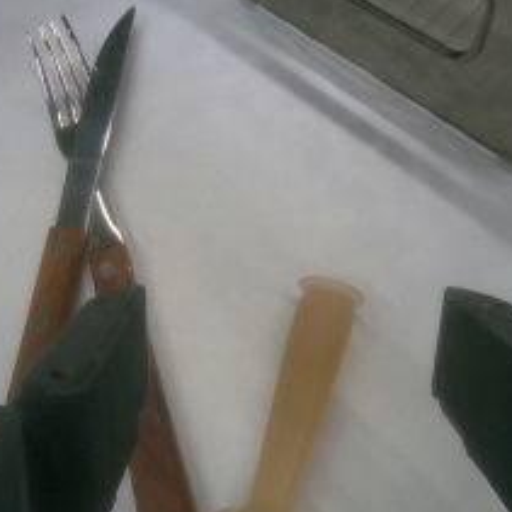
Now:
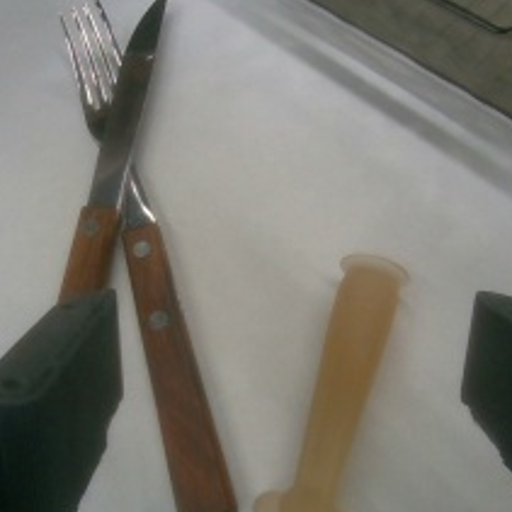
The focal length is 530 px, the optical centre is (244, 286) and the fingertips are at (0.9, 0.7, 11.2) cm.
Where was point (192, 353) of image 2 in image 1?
[156, 372]
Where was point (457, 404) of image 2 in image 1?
[419, 405]
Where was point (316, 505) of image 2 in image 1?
out of view
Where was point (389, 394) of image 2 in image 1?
[343, 410]
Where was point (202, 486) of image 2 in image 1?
[164, 503]
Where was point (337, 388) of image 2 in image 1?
[292, 406]
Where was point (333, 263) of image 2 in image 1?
[293, 282]
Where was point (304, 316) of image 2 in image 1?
[264, 334]
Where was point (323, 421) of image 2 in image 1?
[278, 438]
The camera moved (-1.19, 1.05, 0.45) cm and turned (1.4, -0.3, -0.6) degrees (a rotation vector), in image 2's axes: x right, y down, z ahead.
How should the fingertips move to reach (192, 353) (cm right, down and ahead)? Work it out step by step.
Match in image 1: (156, 372)
Lens distortion: small
With the camera's turn undone = (156, 372) rotated by (-1.4, 0.3, 0.6) degrees = (158, 384)
Parallax in x = 158 - 192 = -34 px
Pixels from centre = 158 - 244 = -86 px
Depth = (focal length * move right - pixels from centre * move ahead) / parallax = (530 * (-1.19) - (-86) * 0.45) / (-34) = (-630.7 - (-38.7)) / (-34) = -592 / (-34) = 17.4 cm
Right of the camera = (x - centre x) * depth / focal length = (192 - 244) * 17.4 / 530 = -1.7 cm
Down from the camera = (y - centre y) * depth / focal length = (353 - 286) * 17.4 / 530 = 2.2 cm
Offset = (right, down, depth) - fingertips = (-1.7, 2.2, 17.4) - (0.9, 0.7, 11.2) = (-2.6, 1.5, 6.2) cm
Between the fingers? no
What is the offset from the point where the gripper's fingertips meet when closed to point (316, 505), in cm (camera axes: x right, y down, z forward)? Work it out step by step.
Match in image 1: out of view, so can't triangulate
Depth by eye ~ 14.0 cm
Right of the camera = (x - centre x) * depth / focal length = (316 - 244) * 14.0 / 530 = 1.9 cm
Down from the camera = (y - centre y) * depth / focal length = (505 - 286) * 14.0 / 530 = 5.8 cm
Offset = (right, down, depth) - fingertips = (1.9, 5.8, 14.0) - (0.9, 0.7, 11.2) = (1.0, 5.1, 2.8) cm
Between the fingers? no
